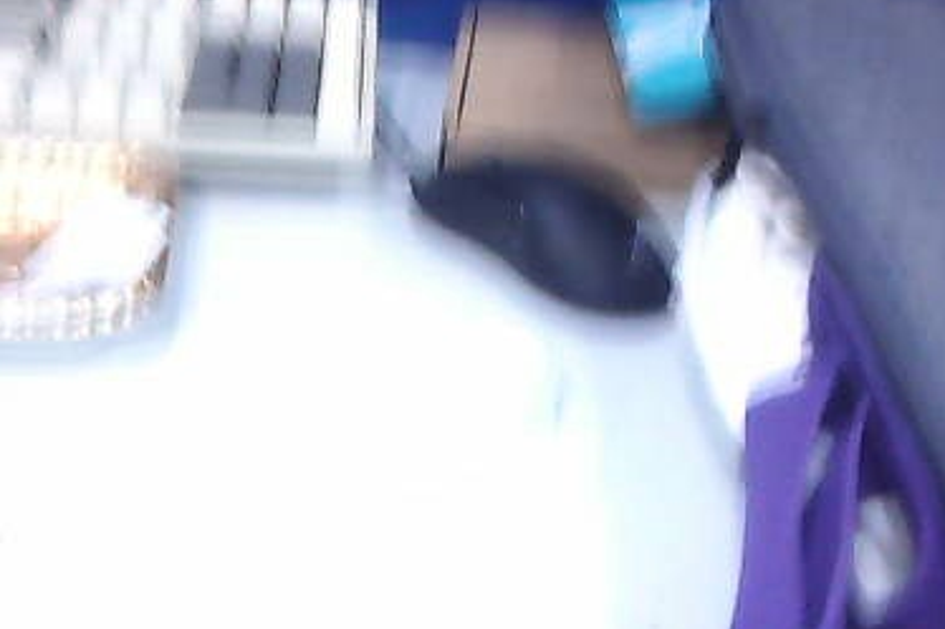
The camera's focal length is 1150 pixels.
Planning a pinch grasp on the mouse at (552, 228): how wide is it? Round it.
5 cm
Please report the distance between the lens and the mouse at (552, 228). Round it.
44 cm
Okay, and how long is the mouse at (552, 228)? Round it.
10 cm
